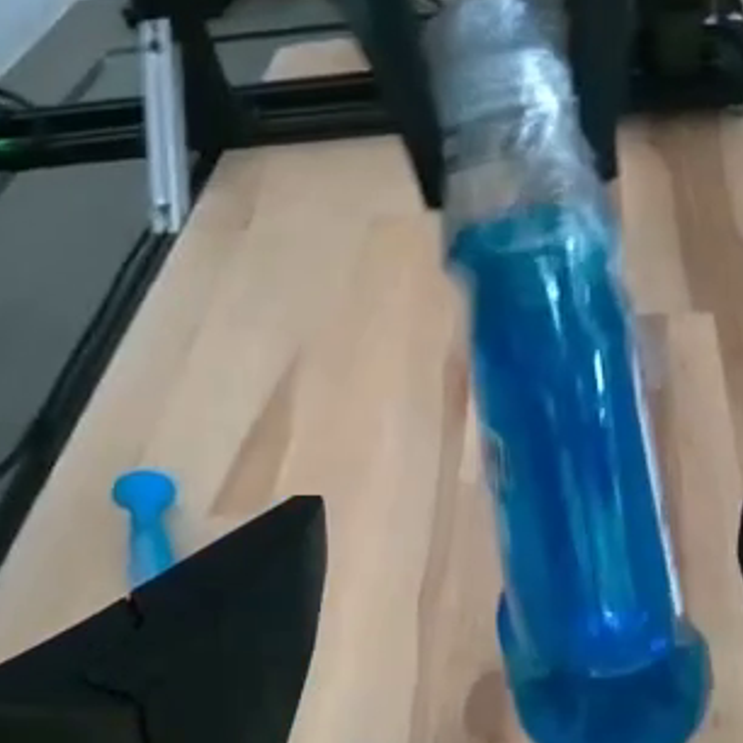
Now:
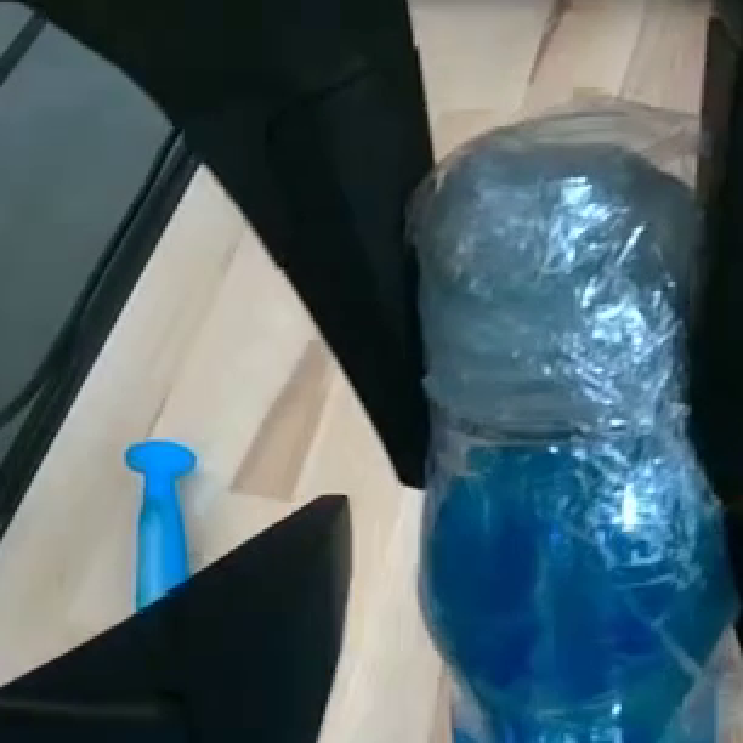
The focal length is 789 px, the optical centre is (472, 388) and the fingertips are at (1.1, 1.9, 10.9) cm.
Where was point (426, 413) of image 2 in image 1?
[439, 149]
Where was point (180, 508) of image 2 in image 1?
[168, 526]
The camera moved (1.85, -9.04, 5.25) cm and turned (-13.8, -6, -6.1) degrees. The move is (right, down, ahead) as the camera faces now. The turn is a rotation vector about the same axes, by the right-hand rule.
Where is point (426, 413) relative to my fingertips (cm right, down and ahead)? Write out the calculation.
In image 1: (439, 149)
Lens distortion: small
Without the rotation = (439, 149) rotated by (13.8, 6, 6.1) degrees = (562, -78)
Shift in y = -78 - 413 = -491 px
Pixels from centre = -78 - 388 = -466 px
Depth = (focal length · move down - pixels from centre · move ahead) / shift = (789 · (-9.04) - (-466) · 5.25) / (-491) = (-7132.56 - (-2446.5)) / (-491) = -4686.06 / (-491) = 9.5 cm
Right of the camera = (x - centre x) · depth / focal length = (426 - 472) · 9.5 / 789 = -0.6 cm
Down from the camera = (y - centre y) · depth / focal length = (413 - 388) · 9.5 / 789 = 0.3 cm
Offset = (right, down, depth) - fingertips = (-0.6, 0.3, 9.5) - (1.1, 1.9, 10.9) = (-1.7, -1.6, -1.4) cm
Is that point where the fingertips would close? no
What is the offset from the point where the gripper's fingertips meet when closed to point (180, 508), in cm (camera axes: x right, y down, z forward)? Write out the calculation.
In image 1: (168, 526)
Lens distortion: small
Without the rotation = (168, 526) rotated by (13.8, 6, 6.1) degrees = (259, 306)
Shift in y = 306 - 508 = -202 px
Pixels from centre = 306 - 388 = -82 px
Depth = (focal length · move down - pixels from centre · move ahead) / shift = (789 · (-9.04) - (-82) · 5.25) / (-202) = (-7132.56 - (-430.5)) / (-202) = -6702.06 / (-202) = 33.2 cm
Right of the camera = (x - centre x) · depth / focal length = (180 - 472) · 33.2 / 789 = -12.3 cm
Down from the camera = (y - centre y) · depth / focal length = (508 - 388) · 33.2 / 789 = 5.0 cm
Offset = (right, down, depth) - fingertips = (-12.3, 5.0, 33.2) - (1.1, 1.9, 10.9) = (-13.4, 3.1, 22.3) cm
Is that point where the fingertips would close? no
